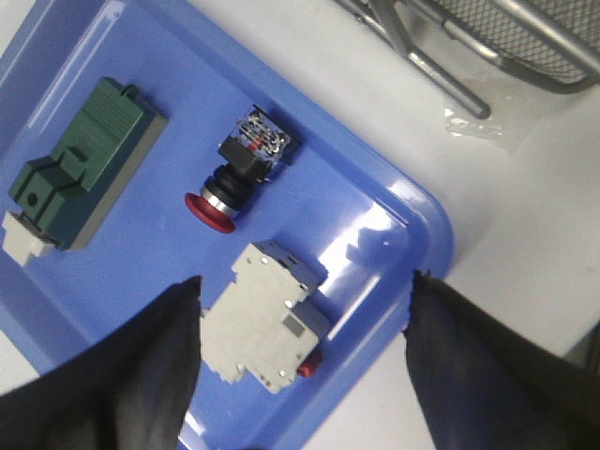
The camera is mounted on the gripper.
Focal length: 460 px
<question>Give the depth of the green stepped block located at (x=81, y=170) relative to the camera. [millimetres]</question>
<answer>313 mm</answer>
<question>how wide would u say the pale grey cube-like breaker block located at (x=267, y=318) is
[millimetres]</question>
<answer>62 mm</answer>
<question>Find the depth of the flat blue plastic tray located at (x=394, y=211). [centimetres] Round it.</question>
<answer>28 cm</answer>
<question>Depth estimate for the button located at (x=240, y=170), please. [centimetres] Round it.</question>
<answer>28 cm</answer>
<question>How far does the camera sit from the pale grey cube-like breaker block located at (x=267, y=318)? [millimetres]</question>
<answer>268 mm</answer>
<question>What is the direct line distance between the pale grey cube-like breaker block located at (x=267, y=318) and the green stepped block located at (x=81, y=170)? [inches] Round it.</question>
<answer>6 in</answer>
